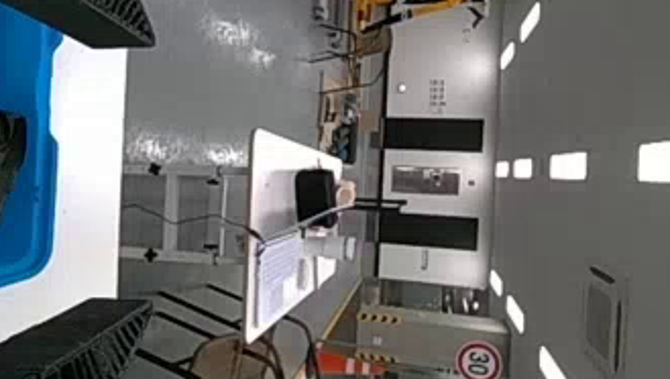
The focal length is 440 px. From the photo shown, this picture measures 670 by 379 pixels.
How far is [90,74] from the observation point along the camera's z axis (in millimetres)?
507

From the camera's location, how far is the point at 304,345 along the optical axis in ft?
15.909

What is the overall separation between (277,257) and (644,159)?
3.068 m

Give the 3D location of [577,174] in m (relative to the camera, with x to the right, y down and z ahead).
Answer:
(2.584, -0.166, 4.796)

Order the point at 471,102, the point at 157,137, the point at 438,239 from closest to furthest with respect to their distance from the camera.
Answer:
the point at 157,137 < the point at 471,102 < the point at 438,239

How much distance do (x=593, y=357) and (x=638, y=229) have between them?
1.338 meters

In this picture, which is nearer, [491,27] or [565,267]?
[565,267]

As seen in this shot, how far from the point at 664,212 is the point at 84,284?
3.642 metres

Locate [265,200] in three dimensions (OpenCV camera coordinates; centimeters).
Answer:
(-20.5, 3.2, 129.5)

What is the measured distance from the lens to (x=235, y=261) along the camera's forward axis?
1.315 m

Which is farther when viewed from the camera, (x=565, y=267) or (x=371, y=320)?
(x=371, y=320)

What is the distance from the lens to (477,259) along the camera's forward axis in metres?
9.700

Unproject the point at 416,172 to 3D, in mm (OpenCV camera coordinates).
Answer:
(1745, -380, 9596)

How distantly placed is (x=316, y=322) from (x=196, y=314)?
339.0 centimetres

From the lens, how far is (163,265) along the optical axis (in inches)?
79.25

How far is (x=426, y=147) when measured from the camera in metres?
9.438

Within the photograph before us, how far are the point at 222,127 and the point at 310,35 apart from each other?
2.059 meters

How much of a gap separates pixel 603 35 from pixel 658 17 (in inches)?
41.17

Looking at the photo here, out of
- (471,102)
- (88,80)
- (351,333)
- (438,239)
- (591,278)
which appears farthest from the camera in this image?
(438,239)

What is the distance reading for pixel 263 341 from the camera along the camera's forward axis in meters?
1.824

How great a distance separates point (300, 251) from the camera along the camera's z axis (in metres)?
1.648

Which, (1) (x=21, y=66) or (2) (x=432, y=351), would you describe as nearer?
(1) (x=21, y=66)

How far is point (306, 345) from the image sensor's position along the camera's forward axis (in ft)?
16.079
